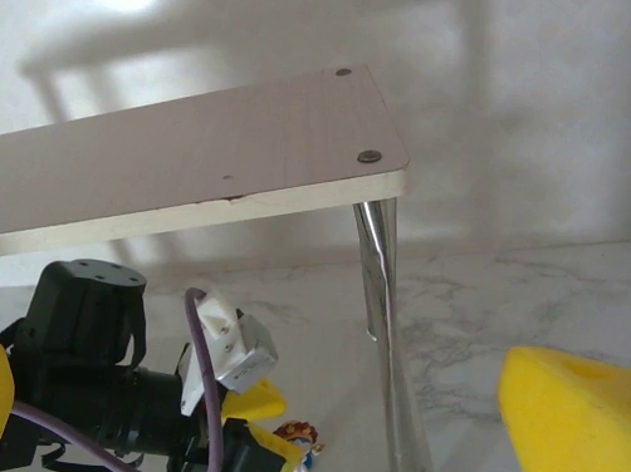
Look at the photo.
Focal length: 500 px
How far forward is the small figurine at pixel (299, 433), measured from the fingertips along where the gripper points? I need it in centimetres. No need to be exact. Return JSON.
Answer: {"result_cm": 21}
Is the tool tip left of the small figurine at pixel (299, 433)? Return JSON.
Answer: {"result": true}
